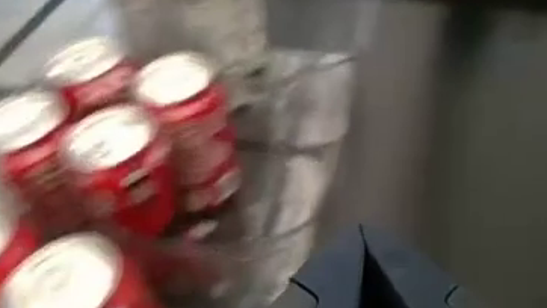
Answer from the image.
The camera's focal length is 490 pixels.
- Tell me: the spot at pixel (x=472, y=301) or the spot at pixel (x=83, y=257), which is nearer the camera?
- The spot at pixel (x=472, y=301).
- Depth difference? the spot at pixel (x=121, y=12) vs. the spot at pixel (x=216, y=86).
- 8.7 cm.
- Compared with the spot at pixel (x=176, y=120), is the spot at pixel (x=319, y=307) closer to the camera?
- Yes.
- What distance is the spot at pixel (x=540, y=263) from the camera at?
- 36.9 cm.
